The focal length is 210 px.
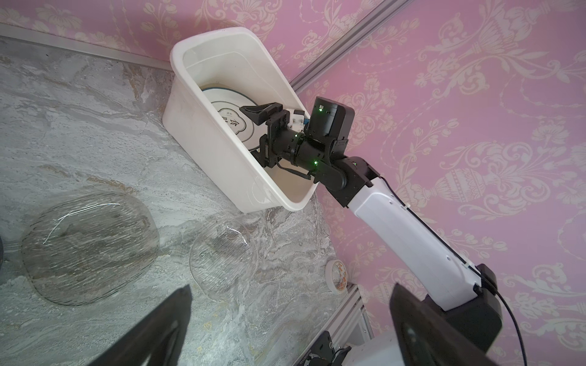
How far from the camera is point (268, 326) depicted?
18.68 inches

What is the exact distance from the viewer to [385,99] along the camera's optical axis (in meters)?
0.605

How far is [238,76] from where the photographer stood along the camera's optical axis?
502 millimetres

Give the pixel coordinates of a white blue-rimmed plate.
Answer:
(228, 116)

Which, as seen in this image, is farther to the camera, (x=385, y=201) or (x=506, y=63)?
(x=506, y=63)

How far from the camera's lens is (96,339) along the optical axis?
292 millimetres

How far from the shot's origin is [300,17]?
50.7 centimetres

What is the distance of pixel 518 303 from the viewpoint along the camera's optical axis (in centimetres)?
48.3

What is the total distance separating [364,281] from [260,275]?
0.429 metres

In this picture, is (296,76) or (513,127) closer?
(513,127)

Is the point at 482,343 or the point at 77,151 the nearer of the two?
the point at 482,343

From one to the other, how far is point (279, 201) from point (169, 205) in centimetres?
21.9

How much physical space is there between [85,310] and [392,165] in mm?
715

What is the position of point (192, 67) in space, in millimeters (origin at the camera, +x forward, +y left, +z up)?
(374, 179, 191)

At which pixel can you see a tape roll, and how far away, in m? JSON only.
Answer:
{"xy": [337, 274], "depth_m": 0.678}

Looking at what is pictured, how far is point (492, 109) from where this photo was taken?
46.4 centimetres

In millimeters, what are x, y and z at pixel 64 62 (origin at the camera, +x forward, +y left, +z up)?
(351, 387, 188)

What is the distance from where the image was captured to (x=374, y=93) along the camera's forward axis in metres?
0.623
